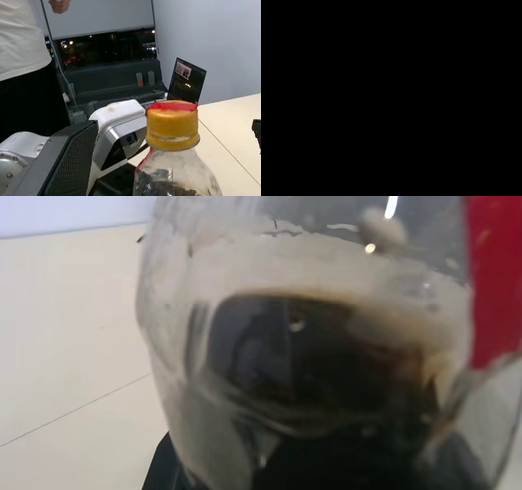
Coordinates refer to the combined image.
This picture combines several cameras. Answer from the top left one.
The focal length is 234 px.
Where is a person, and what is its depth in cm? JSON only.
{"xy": [1, 22], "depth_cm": 70.4}
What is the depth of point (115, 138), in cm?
15.0
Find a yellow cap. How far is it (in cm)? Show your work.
Location: (171, 125)
Edge pixels: (147, 125), (197, 125)
Span in pixels = 197 - 147 = 50 px
Real span ≈ 2.4 cm
Distance from the camera = focal length · real span / span in pixels = 234 · 2.4 / 50 = 11.2 cm
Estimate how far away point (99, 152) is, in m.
0.162
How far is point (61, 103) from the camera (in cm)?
90.9
